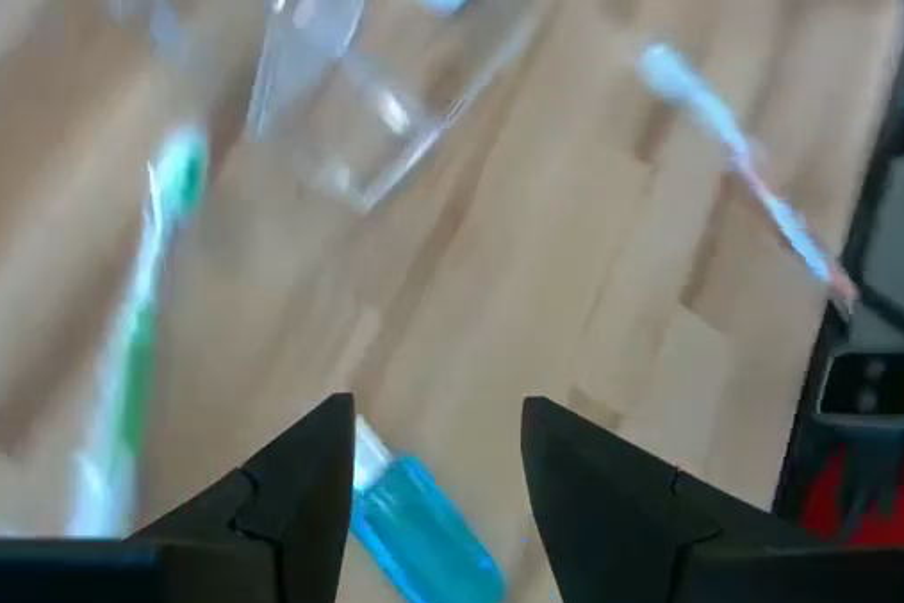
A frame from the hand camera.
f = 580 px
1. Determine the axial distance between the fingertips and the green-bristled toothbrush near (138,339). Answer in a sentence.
Along where the gripper points, the separation between its tips and the green-bristled toothbrush near (138,339) is 10.0 cm.
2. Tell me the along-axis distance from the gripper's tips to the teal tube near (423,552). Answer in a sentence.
Projected onto the approach axis, the distance from the fingertips to the teal tube near (423,552) comes to 9.1 cm.
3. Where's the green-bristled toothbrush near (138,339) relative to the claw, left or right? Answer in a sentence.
The side of the gripper that the green-bristled toothbrush near (138,339) is on is the left.
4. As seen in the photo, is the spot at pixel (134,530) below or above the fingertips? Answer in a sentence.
In the photo, the spot at pixel (134,530) is below the fingertips.
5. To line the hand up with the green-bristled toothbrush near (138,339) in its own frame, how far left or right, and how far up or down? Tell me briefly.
Shift 10.0 cm to the left and 2.2 cm down.
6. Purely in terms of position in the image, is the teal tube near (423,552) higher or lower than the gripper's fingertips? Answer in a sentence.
In the image, the teal tube near (423,552) appears lower than the gripper's fingertips.
